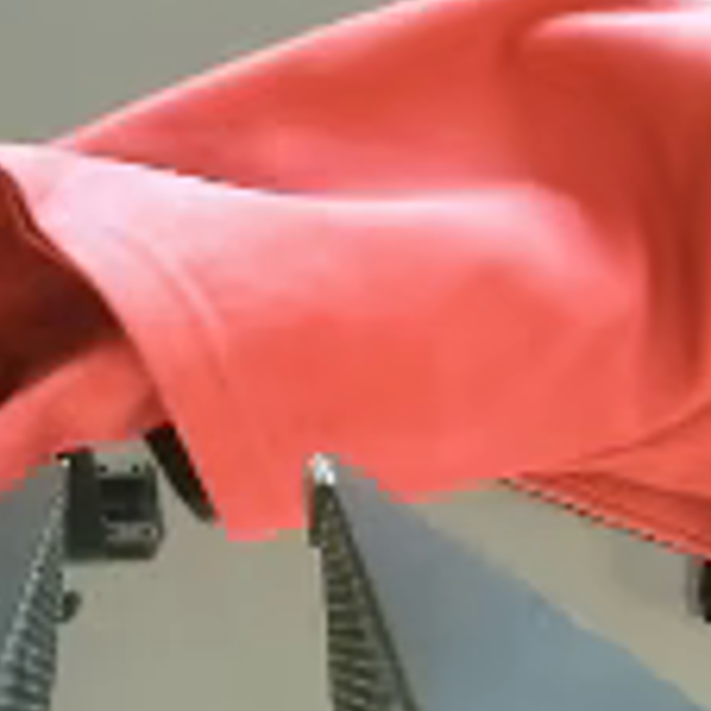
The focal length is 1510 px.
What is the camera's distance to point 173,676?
1.237 ft

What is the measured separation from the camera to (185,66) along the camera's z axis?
380 mm

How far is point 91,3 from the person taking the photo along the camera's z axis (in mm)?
376

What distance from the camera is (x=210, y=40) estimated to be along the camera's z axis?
0.382 metres

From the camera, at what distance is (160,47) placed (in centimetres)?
38.0

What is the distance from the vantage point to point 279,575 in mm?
383
